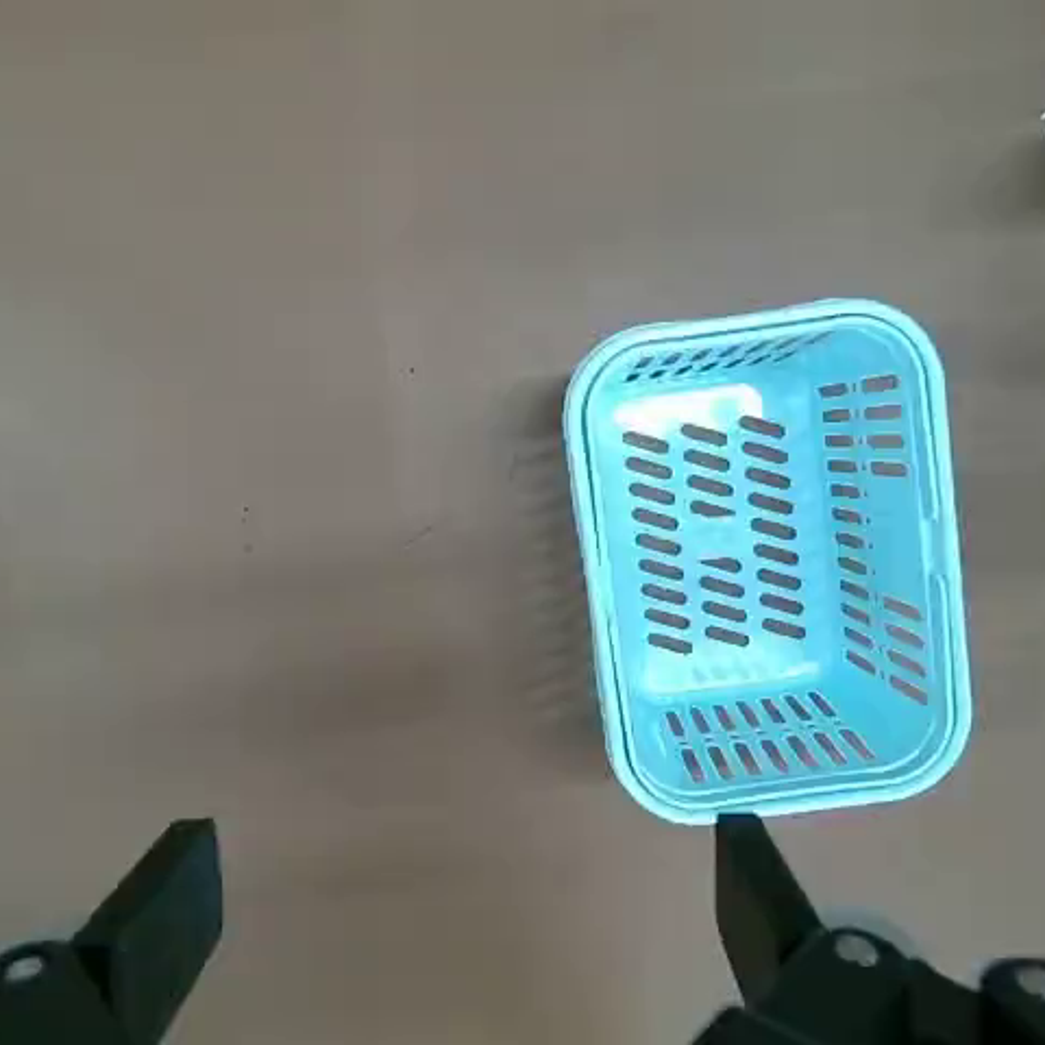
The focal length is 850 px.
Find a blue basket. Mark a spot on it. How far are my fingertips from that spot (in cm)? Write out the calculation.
Where the fingertips would meet: pixel (474, 821), depth ≈ 15.6 cm
Blue basket: pixel (763, 477), depth ≈ 58.3 cm
Forward = object depth − fingertip depth = 58.3 − 15.6 = 42.7 cm
Right of the fingertips ≈ 17.6 cm
Down from the fingertips ≈ -8.8 cm
Total distance = √(forward² + right² + down²) = √(42.7² + 17.6² + (-8.8)²) = 47.0 cm
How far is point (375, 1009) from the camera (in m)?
0.630
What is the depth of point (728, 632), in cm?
59.5
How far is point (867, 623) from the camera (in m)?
0.537
